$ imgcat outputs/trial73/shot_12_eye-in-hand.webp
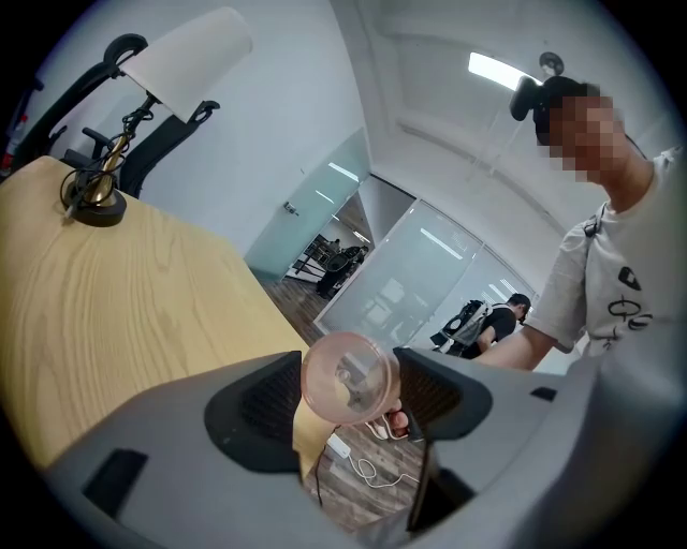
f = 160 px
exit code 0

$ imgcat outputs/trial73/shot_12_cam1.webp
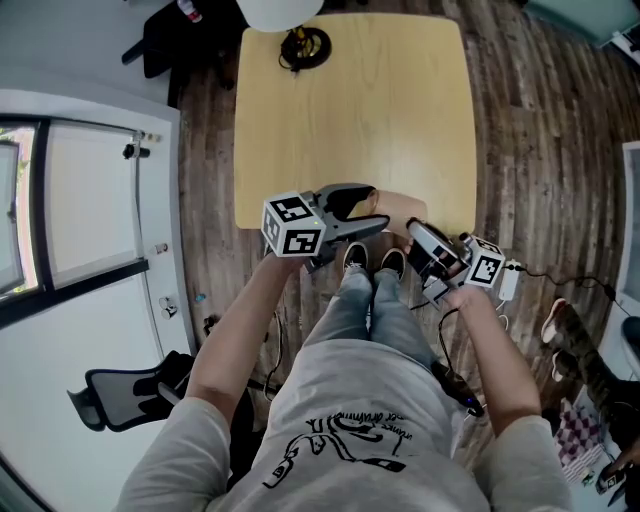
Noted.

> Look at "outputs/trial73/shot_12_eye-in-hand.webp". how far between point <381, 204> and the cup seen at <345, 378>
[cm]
It's about 322 cm.
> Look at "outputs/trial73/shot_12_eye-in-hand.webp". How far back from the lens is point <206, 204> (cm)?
The depth is 105 cm.
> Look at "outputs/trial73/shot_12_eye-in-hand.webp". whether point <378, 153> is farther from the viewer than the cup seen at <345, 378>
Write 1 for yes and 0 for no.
1
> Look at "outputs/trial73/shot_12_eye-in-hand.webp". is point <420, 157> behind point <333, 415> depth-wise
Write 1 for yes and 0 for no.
1
